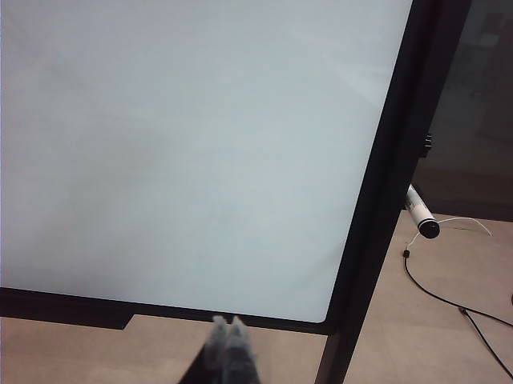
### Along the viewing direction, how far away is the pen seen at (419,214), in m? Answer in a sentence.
Relative to the camera, the pen seen at (419,214) sits at a depth of 0.31 m.

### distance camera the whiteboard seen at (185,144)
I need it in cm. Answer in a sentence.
The range from the camera to the whiteboard seen at (185,144) is 33 cm.

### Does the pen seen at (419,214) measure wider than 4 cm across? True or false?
False.

